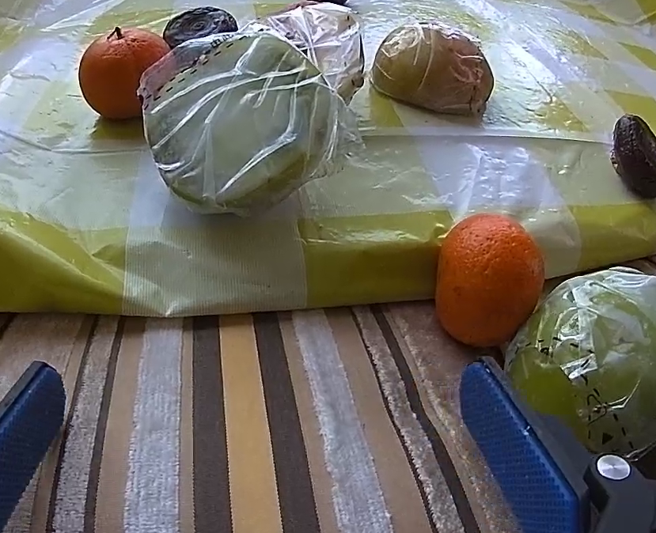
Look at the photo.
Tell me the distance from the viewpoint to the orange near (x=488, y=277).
137 mm
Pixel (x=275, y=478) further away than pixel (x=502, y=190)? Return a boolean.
False
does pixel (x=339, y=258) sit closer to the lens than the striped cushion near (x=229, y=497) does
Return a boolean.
False
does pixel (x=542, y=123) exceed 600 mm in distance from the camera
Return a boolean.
False
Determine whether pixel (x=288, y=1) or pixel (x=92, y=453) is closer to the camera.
Pixel (x=92, y=453)
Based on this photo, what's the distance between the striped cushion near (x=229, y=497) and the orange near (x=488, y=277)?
91 mm
